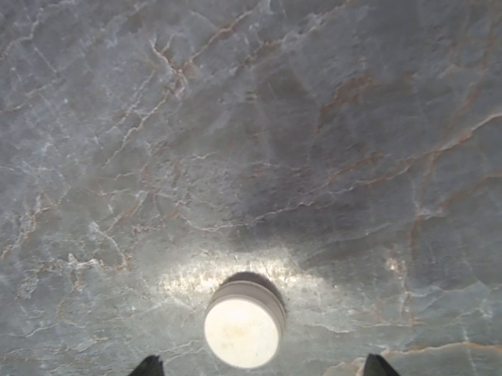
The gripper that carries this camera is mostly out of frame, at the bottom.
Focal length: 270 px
1. Distance of the white cap seen at (244, 316) from the gripper fingertips?
(A) 6 mm
(B) 19 mm
(C) 34 mm
(D) 10 mm
C
